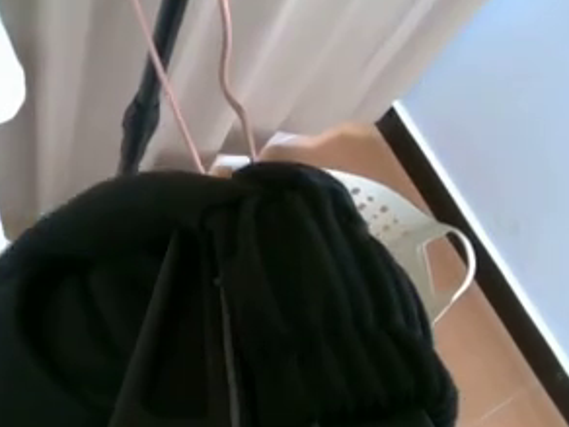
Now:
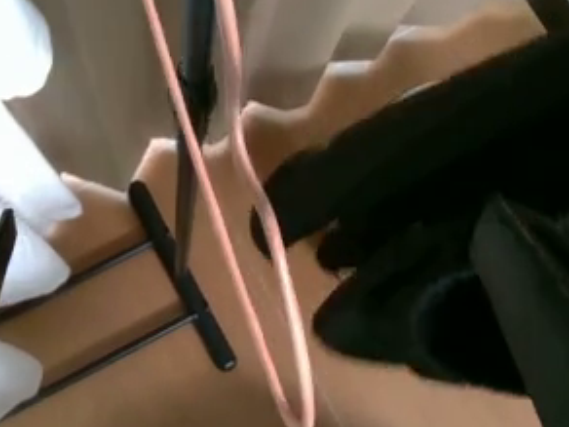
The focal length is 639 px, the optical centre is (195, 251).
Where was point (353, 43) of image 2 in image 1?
[239, 138]
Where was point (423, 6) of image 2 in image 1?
[296, 118]
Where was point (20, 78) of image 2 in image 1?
out of view
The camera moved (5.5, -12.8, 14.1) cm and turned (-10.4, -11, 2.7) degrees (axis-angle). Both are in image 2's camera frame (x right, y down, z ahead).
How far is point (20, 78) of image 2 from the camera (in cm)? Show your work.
Match in image 1: out of view, so can't triangulate
Estimated depth ≈ 53.7 cm
